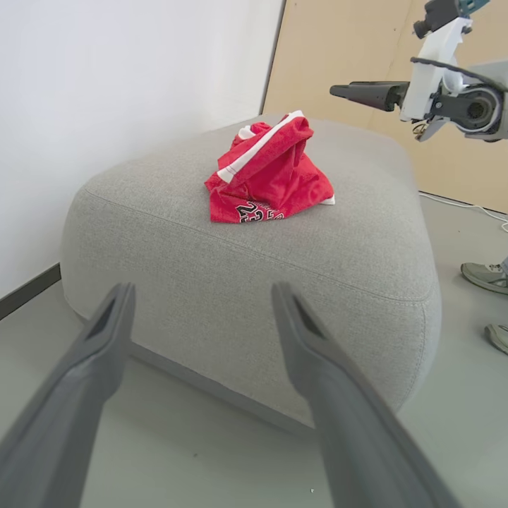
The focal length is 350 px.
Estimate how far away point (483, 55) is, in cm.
142.2
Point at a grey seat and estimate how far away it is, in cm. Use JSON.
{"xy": [252, 274], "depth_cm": 42.3}
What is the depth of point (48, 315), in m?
0.725
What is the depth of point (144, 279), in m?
0.483
